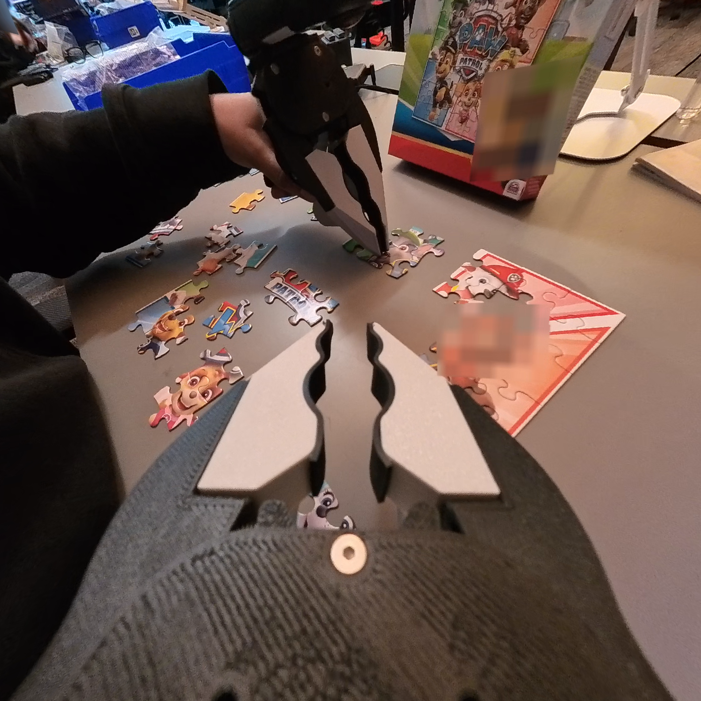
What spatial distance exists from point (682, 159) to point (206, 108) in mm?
438

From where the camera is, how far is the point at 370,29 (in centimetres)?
220.1

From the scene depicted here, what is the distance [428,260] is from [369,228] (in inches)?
2.44

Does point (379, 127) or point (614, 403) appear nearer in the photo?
point (614, 403)

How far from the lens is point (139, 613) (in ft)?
0.14

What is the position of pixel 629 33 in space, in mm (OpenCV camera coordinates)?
(2138, -2426, 2250)

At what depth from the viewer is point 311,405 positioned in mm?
87

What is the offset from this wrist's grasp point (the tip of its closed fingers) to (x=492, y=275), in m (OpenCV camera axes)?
(0.120, -0.049, 0.096)

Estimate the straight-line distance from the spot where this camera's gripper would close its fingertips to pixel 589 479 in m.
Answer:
0.15

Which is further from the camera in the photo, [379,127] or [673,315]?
[379,127]

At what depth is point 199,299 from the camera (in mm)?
296

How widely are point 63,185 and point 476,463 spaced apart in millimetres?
386

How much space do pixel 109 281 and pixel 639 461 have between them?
0.49 metres

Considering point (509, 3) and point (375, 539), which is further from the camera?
point (509, 3)

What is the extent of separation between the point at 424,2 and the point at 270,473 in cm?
42.4

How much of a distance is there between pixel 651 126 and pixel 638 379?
0.33 m

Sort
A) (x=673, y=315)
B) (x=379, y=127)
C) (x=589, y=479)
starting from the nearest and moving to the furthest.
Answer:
(x=589, y=479) < (x=673, y=315) < (x=379, y=127)

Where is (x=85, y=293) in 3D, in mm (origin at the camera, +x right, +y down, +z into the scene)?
(-303, -65, 336)

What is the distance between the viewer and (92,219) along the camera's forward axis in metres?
0.29

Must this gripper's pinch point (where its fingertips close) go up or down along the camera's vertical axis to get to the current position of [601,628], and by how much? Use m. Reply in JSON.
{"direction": "down", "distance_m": 0.057}

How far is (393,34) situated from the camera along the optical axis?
2035 mm

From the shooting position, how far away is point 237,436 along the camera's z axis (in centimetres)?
7.5

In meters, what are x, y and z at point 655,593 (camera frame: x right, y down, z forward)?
(0.135, 0.107, 0.130)

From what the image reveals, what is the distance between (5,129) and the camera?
0.25m

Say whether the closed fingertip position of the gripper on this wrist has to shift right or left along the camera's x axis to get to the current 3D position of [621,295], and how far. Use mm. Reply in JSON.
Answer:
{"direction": "right", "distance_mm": 200}

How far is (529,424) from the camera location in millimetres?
179

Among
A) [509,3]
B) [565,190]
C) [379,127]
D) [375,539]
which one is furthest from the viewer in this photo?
[379,127]
